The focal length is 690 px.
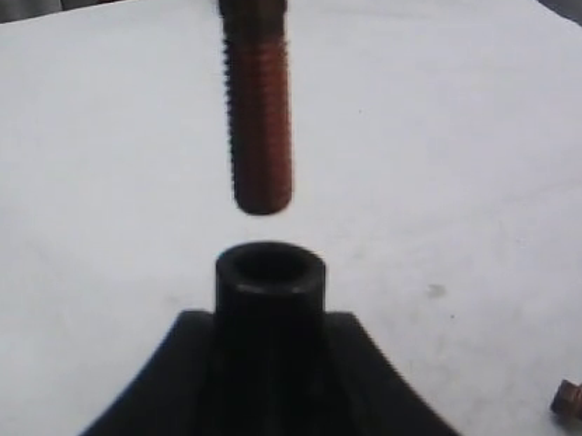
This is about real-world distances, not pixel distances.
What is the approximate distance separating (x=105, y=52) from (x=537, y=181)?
14.03 inches

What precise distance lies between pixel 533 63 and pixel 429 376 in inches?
11.94

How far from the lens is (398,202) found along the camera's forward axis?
409 millimetres

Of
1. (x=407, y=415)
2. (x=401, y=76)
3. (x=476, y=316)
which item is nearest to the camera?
(x=407, y=415)

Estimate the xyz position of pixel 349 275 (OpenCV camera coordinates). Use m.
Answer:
(0.031, 0.030, 0.365)

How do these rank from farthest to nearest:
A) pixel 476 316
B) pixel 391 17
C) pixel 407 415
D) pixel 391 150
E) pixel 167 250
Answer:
pixel 391 17
pixel 391 150
pixel 167 250
pixel 476 316
pixel 407 415

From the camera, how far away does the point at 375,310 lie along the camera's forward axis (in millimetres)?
348

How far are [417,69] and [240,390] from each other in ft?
1.478

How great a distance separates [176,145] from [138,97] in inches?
2.94

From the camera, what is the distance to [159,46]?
0.571m

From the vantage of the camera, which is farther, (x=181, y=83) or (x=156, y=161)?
(x=181, y=83)

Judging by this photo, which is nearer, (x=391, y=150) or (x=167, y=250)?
(x=167, y=250)

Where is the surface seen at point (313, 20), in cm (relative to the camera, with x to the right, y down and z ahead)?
(2.0, -17.4, 59.7)

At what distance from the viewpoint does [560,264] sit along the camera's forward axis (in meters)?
0.367

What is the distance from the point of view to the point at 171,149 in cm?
45.8

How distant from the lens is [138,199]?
0.420 meters

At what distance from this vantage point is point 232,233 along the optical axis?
394mm

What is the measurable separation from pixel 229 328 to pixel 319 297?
0.58 inches

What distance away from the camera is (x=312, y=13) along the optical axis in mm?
605

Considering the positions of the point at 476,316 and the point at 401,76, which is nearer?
the point at 476,316

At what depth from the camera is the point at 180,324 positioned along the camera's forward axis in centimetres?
11.1

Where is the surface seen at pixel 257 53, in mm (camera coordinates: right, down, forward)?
(-4, -21, 87)

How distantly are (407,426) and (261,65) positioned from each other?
0.048 metres
